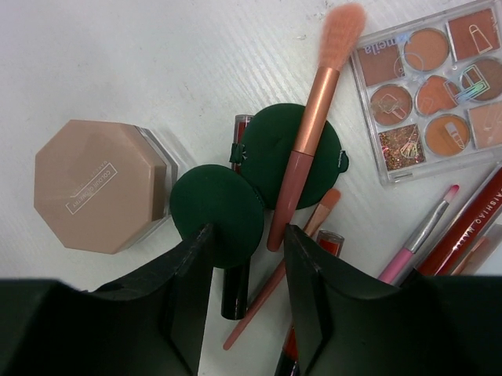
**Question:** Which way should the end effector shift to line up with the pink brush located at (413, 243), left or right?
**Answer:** Right

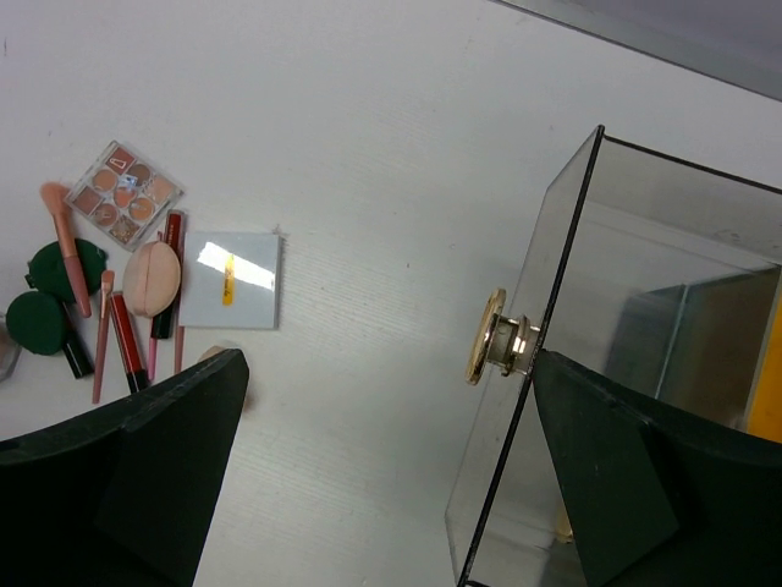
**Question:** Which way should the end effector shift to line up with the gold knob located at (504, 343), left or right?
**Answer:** Right

